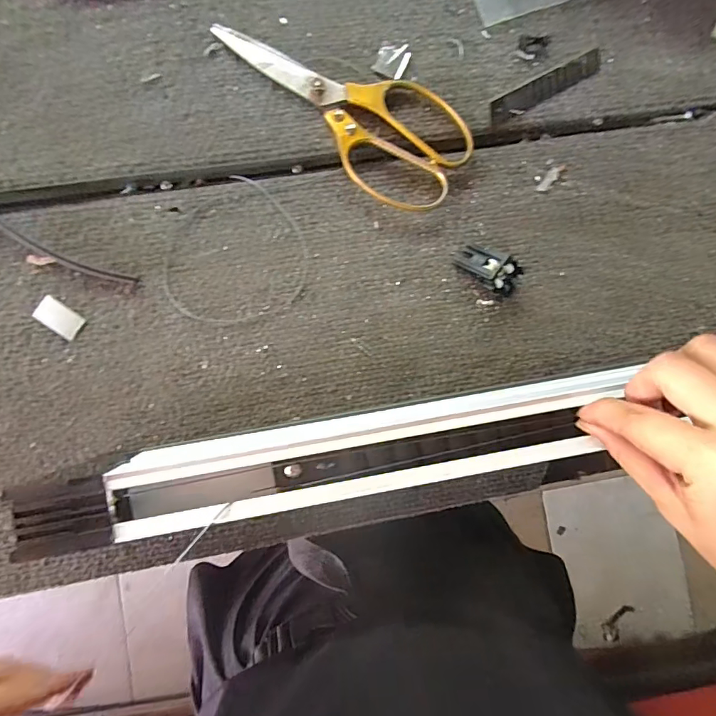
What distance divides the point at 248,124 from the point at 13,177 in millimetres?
158

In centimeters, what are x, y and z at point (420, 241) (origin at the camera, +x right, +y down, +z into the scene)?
(4.5, -8.5, 33.7)

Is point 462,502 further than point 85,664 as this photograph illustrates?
No

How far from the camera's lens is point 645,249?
0.353 meters

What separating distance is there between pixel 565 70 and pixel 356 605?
0.418m

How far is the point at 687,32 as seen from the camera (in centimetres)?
35.7

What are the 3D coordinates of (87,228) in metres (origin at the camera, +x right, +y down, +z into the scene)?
(-0.184, -0.088, 0.315)

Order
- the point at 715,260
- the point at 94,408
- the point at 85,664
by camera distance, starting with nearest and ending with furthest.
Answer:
the point at 94,408 → the point at 715,260 → the point at 85,664

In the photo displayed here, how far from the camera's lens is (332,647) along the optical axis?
0.281 m

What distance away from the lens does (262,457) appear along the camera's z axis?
0.826ft

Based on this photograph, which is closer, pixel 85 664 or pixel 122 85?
pixel 122 85

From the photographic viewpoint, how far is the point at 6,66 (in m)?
0.313

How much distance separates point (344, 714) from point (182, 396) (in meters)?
0.207

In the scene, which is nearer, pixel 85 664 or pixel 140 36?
pixel 140 36

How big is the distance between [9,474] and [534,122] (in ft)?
1.456

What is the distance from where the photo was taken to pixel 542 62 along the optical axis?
1.138 ft

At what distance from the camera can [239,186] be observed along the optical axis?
32.5 cm

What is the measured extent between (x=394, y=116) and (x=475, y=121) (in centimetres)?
6.0

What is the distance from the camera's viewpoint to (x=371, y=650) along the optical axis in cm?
26.7

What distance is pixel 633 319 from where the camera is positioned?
0.351 meters

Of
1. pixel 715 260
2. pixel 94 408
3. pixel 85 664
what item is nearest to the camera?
pixel 94 408

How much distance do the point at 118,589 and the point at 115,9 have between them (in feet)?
4.389

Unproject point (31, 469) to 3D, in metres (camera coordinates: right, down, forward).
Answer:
(-0.217, 0.074, 0.307)
